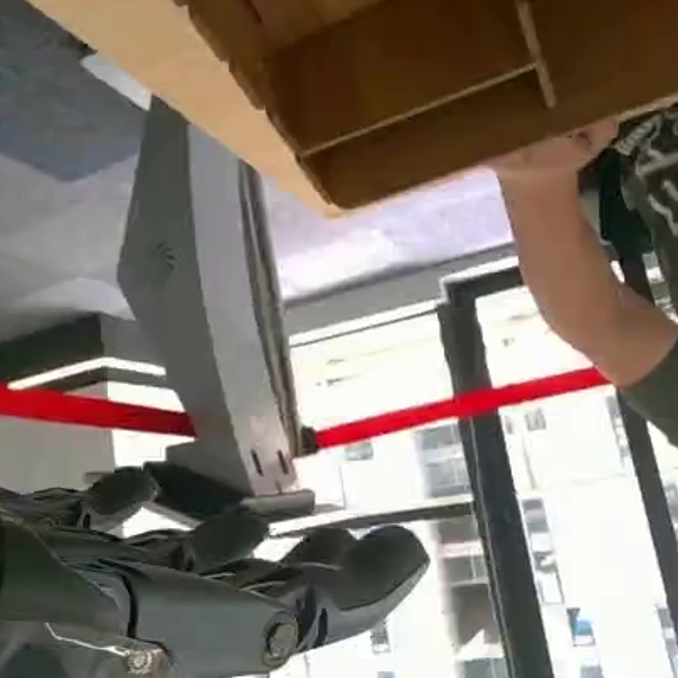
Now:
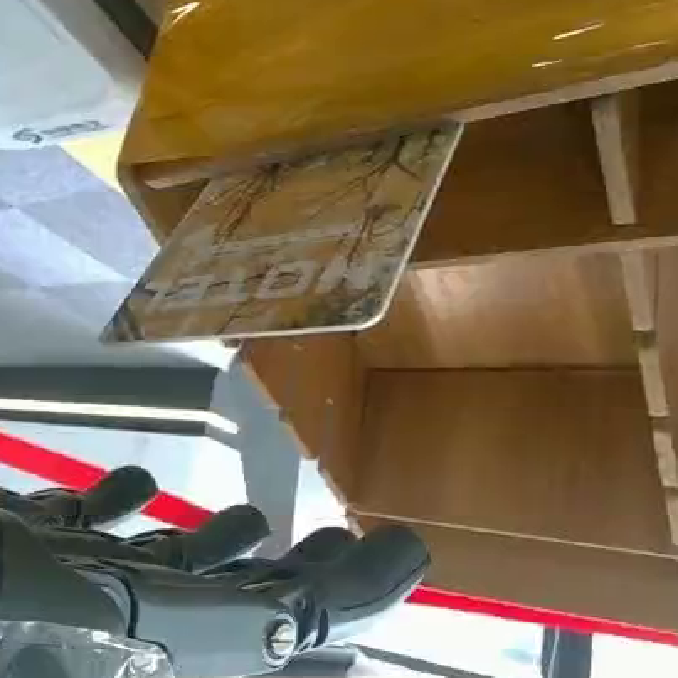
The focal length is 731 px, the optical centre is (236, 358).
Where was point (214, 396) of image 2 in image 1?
[104, 340]
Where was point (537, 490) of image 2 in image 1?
[428, 68]
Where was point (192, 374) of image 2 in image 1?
[77, 326]
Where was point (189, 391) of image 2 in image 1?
[80, 343]
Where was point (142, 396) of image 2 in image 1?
[35, 362]
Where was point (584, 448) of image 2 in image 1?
[451, 25]
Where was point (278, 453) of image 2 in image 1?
[191, 337]
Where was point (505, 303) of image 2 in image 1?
out of view
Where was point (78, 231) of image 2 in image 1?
out of view
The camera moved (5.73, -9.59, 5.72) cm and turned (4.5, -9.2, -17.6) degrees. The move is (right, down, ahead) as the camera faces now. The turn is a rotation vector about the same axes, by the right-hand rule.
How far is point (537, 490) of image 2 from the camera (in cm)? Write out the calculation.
Same point in image 1: (428, 68)
Lens distortion: small
With the camera's turn undone = (428, 68) rotated by (-4.5, 9.2, 17.6) degrees = (627, 207)
Parallax in y = 207 - 490 = -283 px
Pixels from centre = 207 - 358 = -151 px
Depth = (focal length * move down - pixels from centre * move ahead) / parallax = (731 * (-9.59) - (-151) * 5.72) / (-283) = (-7010.29 - (-863.72)) / (-283) = -6146.57 / (-283) = 21.7 cm
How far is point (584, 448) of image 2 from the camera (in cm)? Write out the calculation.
Same point in image 1: (451, 25)
Lens distortion: small
With the camera's turn undone = (451, 25) rotated by (-4.5, 9.2, 17.6) degrees = (664, 171)
Parallax in y = 171 - 448 = -277 px
Pixels from centre = 171 - 358 = -187 px
Depth = (focal length * move down - pixels from centre * move ahead) / parallax = (731 * (-9.59) - (-187) * 5.72) / (-277) = (-7010.29 - (-1069.64)) / (-277) = -5940.65 / (-277) = 21.4 cm
